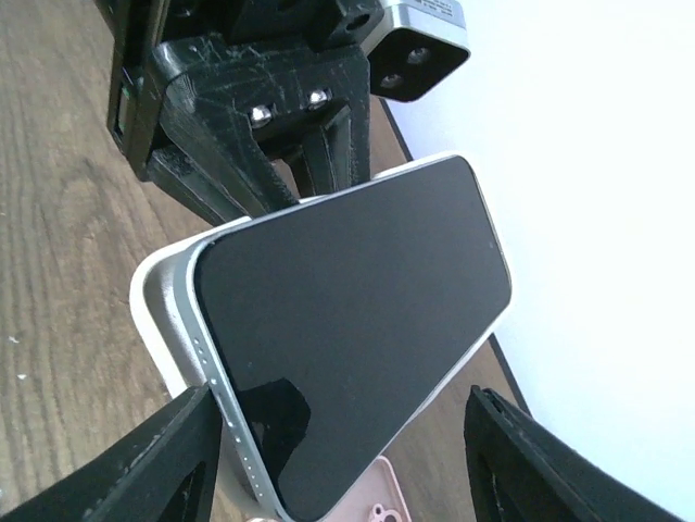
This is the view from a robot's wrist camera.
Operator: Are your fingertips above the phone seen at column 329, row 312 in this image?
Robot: no
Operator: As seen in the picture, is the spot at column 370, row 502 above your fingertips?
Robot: no
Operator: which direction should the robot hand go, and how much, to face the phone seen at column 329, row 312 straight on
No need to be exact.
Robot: left 6mm / up 13mm
